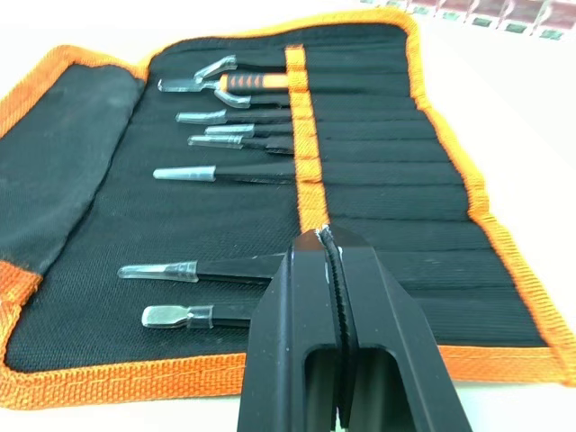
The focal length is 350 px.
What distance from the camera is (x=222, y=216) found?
0.156 meters

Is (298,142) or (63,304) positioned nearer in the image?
(63,304)

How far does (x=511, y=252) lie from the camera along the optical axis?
0.137 meters

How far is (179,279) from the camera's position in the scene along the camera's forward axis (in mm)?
135

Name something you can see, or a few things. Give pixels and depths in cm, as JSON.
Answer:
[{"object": "orange strap", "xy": [302, 135], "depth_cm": 18.1}]

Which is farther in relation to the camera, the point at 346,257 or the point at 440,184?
the point at 440,184

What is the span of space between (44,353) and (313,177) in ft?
0.407

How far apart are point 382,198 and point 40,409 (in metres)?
0.147

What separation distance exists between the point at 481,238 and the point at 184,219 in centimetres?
12.8

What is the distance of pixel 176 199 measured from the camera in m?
0.162

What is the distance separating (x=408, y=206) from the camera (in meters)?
0.156

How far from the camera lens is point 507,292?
0.127 meters

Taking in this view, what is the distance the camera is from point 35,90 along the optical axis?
7.74 inches

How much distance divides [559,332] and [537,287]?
17 millimetres

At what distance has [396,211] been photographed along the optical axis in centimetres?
15.4

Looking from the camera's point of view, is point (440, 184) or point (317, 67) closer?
point (440, 184)

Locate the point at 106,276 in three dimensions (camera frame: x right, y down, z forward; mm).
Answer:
(-73, 26, 138)

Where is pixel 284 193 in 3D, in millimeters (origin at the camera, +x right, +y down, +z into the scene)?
(-1, -9, 161)
